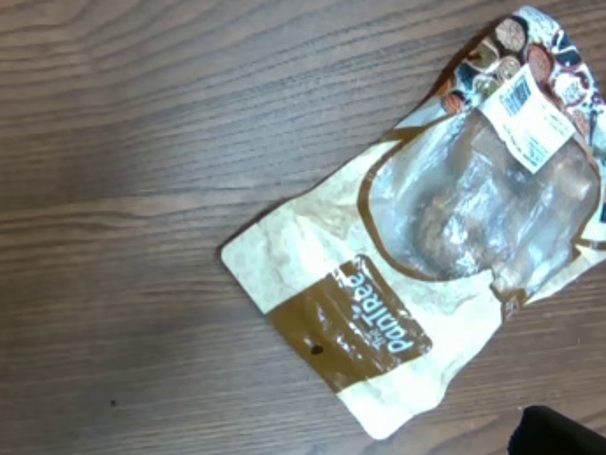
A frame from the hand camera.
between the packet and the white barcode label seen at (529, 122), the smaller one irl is the white barcode label.
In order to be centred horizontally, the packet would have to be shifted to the left.
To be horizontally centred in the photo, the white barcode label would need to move left.
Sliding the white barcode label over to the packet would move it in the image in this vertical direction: down.
